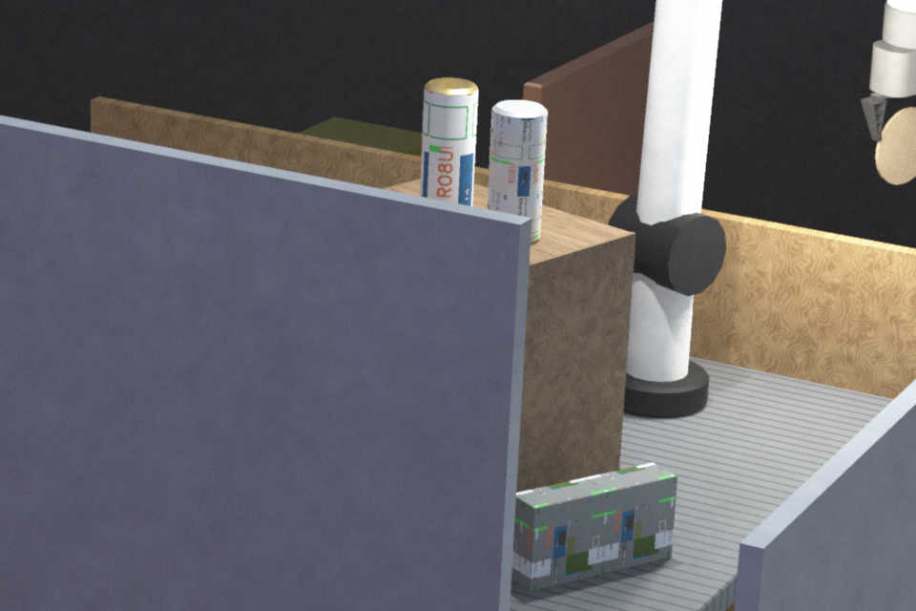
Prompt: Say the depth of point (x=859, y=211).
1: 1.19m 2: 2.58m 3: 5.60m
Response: 3

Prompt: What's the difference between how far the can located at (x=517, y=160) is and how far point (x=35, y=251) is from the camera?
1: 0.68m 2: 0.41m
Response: 2

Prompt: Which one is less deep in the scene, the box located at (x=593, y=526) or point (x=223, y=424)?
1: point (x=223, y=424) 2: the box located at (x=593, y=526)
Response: 1

